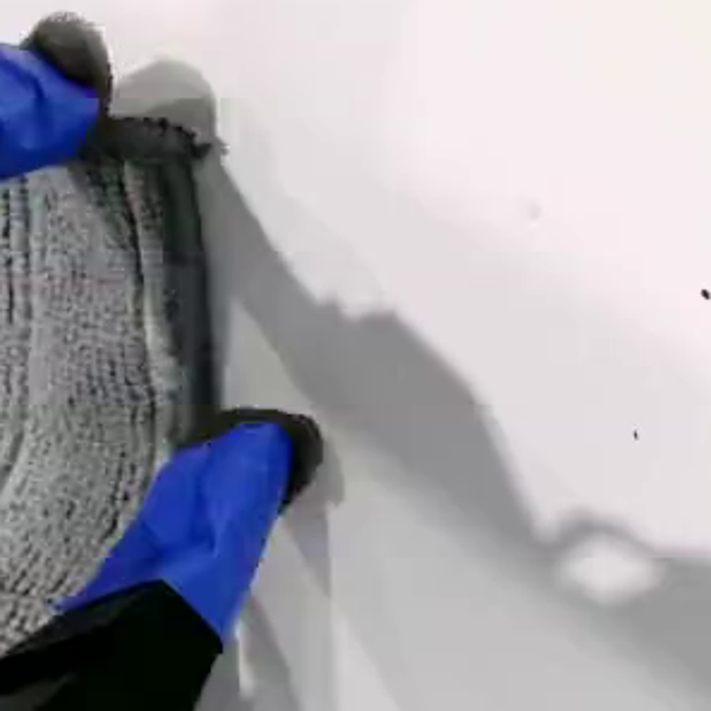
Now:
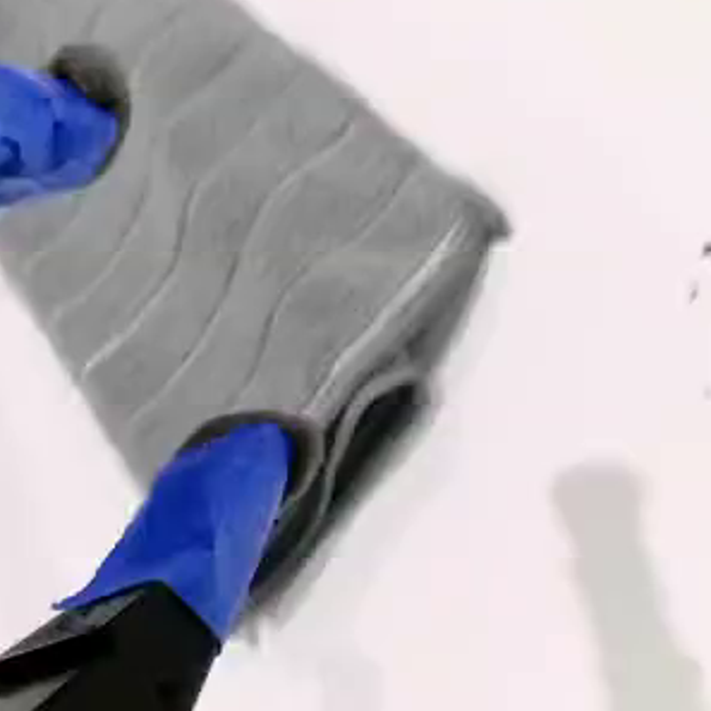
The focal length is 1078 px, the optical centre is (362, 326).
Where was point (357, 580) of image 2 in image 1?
out of view
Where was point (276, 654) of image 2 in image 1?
out of view
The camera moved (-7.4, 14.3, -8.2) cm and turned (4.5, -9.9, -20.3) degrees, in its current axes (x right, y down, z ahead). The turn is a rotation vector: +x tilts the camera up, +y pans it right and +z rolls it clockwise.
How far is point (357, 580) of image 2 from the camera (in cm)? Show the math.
In image 1: out of view, so can't triangulate
Depth ≈ 26.6 cm
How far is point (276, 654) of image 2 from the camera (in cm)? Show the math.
In image 1: out of view, so can't triangulate
Depth ≈ 28.1 cm
